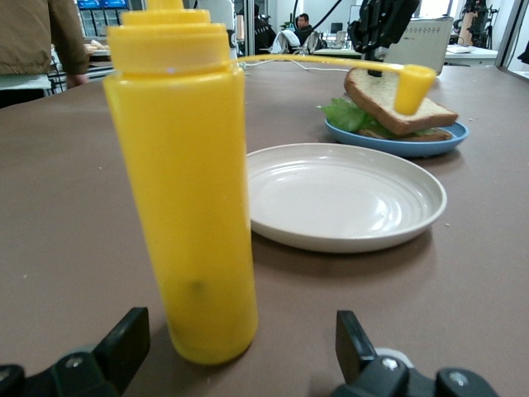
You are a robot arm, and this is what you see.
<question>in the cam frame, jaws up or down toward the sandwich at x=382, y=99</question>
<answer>Go up to aim at the sandwich at x=382, y=99.</answer>
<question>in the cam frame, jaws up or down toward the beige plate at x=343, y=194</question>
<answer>Go up to aim at the beige plate at x=343, y=194.</answer>
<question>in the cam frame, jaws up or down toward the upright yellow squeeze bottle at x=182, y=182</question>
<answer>Go up to aim at the upright yellow squeeze bottle at x=182, y=182.</answer>
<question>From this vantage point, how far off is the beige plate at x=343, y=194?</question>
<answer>Roughly 311 millimeters from the viewpoint.</answer>
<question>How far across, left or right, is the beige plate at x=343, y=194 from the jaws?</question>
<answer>About 87 millimeters right, I think.</answer>
